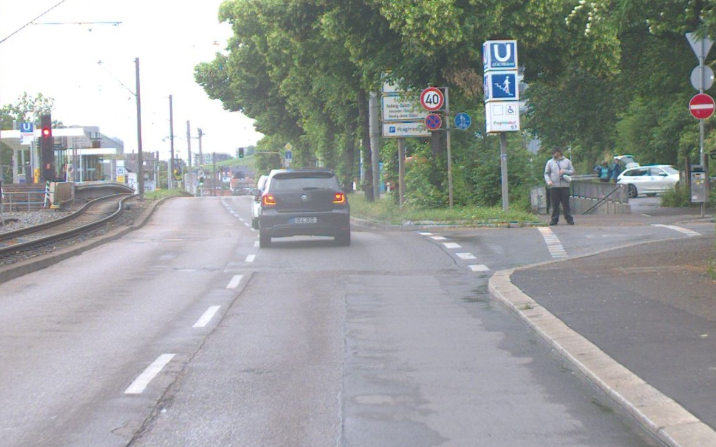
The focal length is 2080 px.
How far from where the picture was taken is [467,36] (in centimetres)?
5160

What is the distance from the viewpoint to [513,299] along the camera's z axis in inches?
947

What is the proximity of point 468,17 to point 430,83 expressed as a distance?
8.69 metres

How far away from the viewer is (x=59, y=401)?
14.4m

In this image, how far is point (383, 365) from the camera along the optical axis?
16814 millimetres

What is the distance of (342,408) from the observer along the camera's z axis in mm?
13735

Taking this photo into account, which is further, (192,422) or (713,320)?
(713,320)

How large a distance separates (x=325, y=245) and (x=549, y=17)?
17744 mm

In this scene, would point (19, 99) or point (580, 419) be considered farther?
point (19, 99)

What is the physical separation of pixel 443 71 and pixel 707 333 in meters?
38.9

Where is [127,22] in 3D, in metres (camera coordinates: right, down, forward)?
(-6.98, -6.06, 63.15)

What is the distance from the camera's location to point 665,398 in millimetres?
13451

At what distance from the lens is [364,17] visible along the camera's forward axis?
55.5m

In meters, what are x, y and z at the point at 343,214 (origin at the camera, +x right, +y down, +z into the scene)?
(-0.25, -0.15, 36.54)

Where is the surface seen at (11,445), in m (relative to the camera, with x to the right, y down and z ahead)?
(-1.99, 1.27, 12.01)

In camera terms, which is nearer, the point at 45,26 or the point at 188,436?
the point at 188,436

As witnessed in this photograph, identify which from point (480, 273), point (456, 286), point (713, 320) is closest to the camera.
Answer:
point (713, 320)

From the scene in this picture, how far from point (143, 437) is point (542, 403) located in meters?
2.97

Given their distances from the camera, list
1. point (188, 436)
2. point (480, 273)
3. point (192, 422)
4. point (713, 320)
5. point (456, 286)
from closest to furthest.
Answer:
point (188, 436), point (192, 422), point (713, 320), point (456, 286), point (480, 273)

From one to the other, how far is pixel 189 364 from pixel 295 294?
8.83 m

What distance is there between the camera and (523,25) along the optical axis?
5290cm

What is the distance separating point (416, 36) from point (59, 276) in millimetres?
27426

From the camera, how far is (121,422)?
13.1 meters
